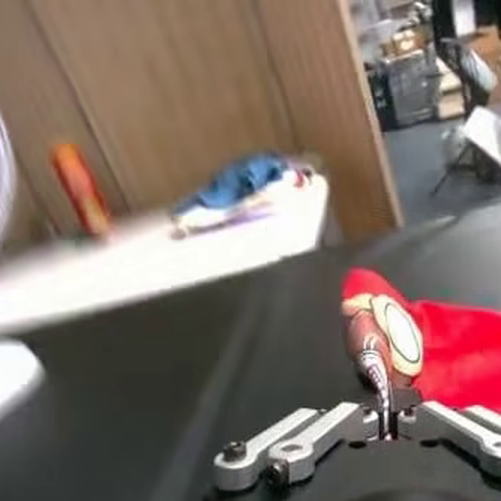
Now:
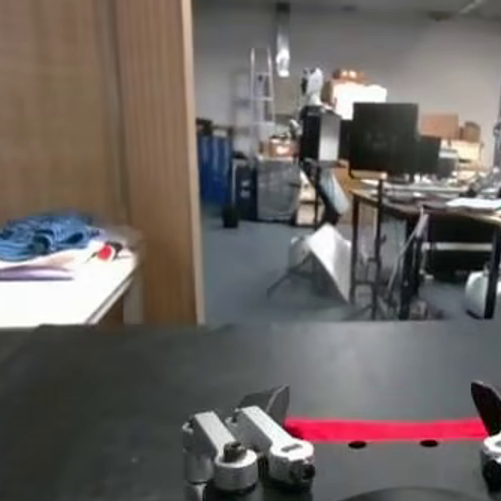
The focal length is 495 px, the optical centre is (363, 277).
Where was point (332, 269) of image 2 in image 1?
[496, 153]
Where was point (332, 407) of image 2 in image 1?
out of view
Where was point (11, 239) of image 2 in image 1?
[220, 188]
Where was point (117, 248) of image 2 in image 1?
[307, 174]
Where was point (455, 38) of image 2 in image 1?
out of view
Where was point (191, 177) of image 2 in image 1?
[360, 78]
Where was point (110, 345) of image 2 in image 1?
[354, 259]
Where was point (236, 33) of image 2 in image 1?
out of view
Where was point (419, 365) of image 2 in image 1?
out of view
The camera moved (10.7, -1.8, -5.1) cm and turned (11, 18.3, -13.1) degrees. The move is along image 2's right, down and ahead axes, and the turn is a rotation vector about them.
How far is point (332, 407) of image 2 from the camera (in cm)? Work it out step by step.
In image 1: out of view, so can't triangulate
Depth ~ 48.3 cm
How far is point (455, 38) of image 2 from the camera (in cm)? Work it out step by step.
In image 1: out of view, so can't triangulate
Depth ~ 655.0 cm
